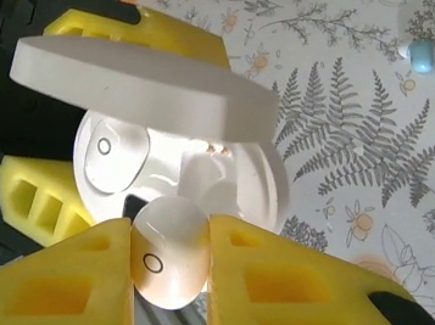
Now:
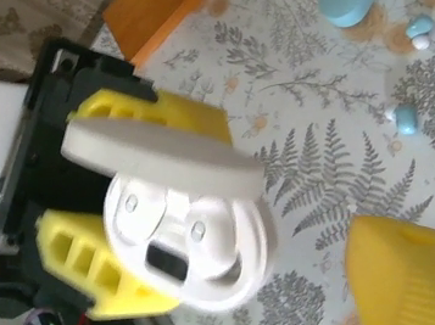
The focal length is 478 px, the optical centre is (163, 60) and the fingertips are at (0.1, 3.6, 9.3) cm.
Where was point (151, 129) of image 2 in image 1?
[129, 50]
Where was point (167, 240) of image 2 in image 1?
[152, 190]
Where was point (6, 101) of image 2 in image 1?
out of view
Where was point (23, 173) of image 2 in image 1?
out of view
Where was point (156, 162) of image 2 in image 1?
[134, 89]
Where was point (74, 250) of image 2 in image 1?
[39, 201]
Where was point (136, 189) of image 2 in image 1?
[110, 128]
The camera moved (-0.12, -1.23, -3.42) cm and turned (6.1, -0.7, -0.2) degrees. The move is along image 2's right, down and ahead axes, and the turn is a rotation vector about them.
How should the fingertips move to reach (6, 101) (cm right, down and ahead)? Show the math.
Same point in image 1: out of view, so can't triangulate
Estimated depth ≈ 20.6 cm
Right of the camera = (x - centre x) * depth / focal length = (6 - 163) * 20.6 / 478 = -6.8 cm
Down from the camera = (y - centre y) * depth / focal length = (101 - 60) * 20.6 / 478 = 1.8 cm
Offset = (right, down, depth) - fingertips = (-6.8, 1.8, 20.6) - (0.1, 3.6, 9.3) = (-6.9, -1.8, 11.3) cm
Between the fingers? no
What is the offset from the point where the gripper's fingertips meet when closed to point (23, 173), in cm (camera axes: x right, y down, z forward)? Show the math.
Same point in image 1: out of view, so can't triangulate
Estimated depth ≈ 19.3 cm
Right of the camera = (x - centre x) * depth / focal length = (23 - 163) * 19.3 / 478 = -5.7 cm
Down from the camera = (y - centre y) * depth / focal length = (173 - 60) * 19.3 / 478 = 4.6 cm
Offset = (right, down, depth) - fingertips = (-5.7, 4.6, 19.3) - (0.1, 3.6, 9.3) = (-5.8, 1.0, 10.0) cm
Between the fingers? no
